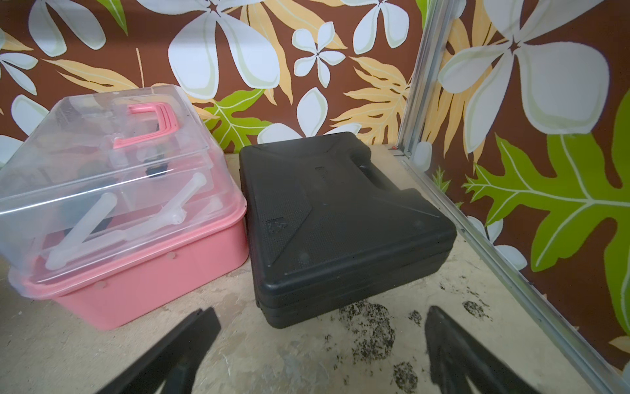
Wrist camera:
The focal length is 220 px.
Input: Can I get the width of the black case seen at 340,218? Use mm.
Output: 185 mm
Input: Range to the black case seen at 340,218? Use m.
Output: 0.213 m
